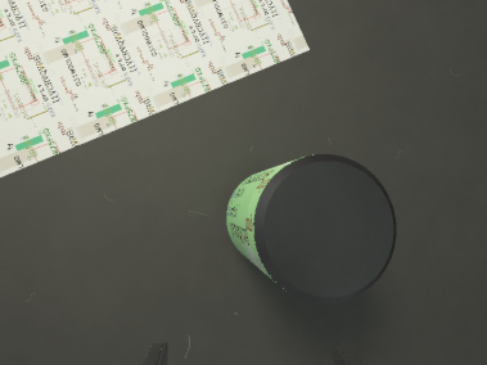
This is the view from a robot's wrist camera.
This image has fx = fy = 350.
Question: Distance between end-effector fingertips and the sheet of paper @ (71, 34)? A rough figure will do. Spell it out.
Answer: twenty-five centimetres

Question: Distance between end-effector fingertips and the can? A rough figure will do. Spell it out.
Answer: six centimetres

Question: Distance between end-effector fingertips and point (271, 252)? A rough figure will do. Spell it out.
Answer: four centimetres

